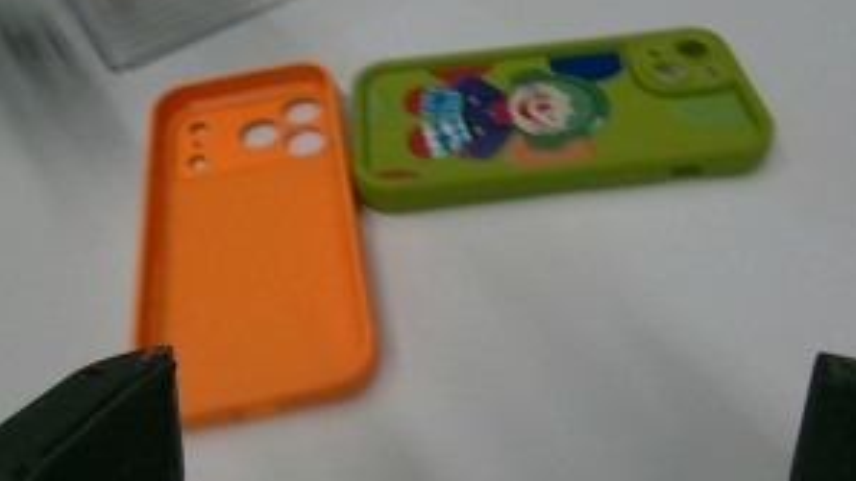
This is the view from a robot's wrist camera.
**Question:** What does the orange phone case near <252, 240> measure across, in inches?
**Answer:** 3.1

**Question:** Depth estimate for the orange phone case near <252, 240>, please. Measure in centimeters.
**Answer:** 22.6

